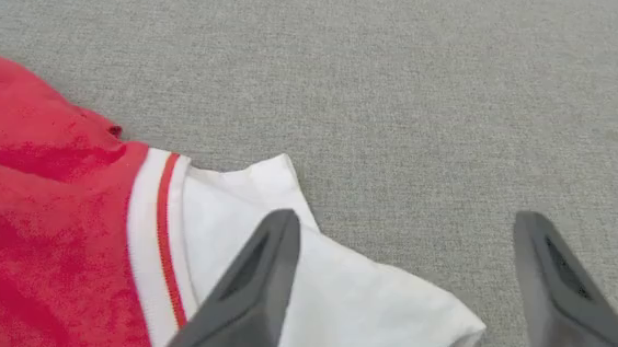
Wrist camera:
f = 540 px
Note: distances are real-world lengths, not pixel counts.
Straight-line distance, pixel column 550, row 1 to pixel column 44, row 90: 33 centimeters.
Straight-line distance, pixel column 46, row 92 to pixel column 256, row 194: 10 centimeters.
Straight-line distance, pixel column 538, row 235 to pixel column 56, row 308: 17 centimeters.
The estimated depth of pixel column 56, row 308 from the camera is 20 centimeters.
Between pixel column 256, row 194 and pixel column 538, row 235, the nearer to the camera turns out to be pixel column 538, row 235.
Pixel column 550, row 1 and pixel column 44, row 90 differ in depth, and the closer of them is pixel column 44, row 90.
